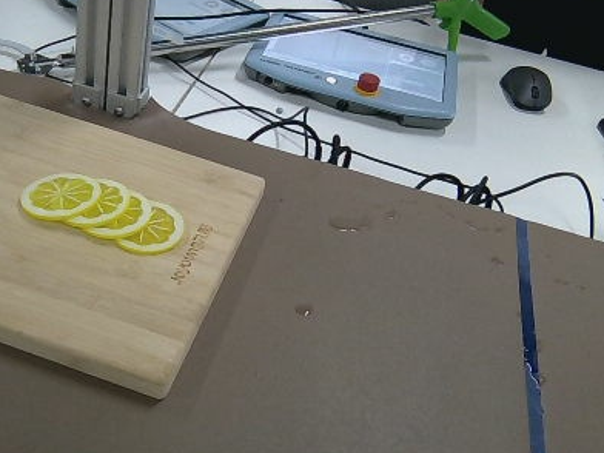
For this image, determine the depth of point (461, 70). In cm, please. Digits only.
117.2
What's the depth to point (483, 22) (cm)? Digits only.
116.6
distance from camera to point (436, 170) (cm)? Digits only.
91.7
Estimate depth: point (536, 124). In cm, please. Digits only.
107.5
distance camera point (271, 40)
In cm, please. Digits only.
104.6
Is point (8, 22) further away from the camera than point (470, 295)? Yes or no?
yes
